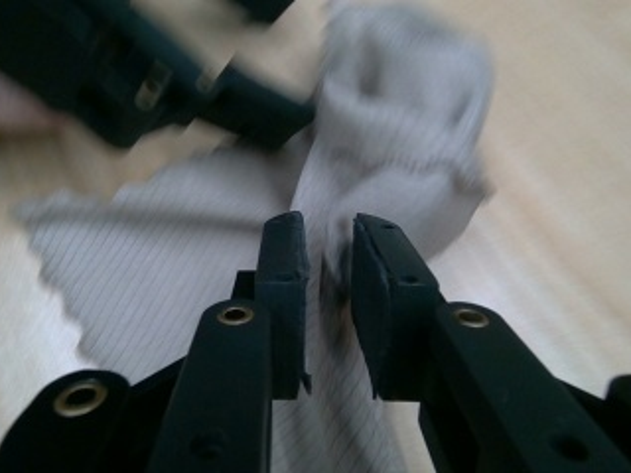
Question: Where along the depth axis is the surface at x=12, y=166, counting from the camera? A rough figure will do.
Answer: 6 inches.

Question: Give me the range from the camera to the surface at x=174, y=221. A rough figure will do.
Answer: 6 inches.

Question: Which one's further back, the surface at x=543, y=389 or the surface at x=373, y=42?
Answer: The surface at x=373, y=42.

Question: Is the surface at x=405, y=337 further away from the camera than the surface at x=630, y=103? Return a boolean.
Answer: False

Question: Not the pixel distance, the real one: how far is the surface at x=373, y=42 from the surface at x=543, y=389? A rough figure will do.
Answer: 5 inches.

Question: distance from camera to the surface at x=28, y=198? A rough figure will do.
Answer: 6 inches.

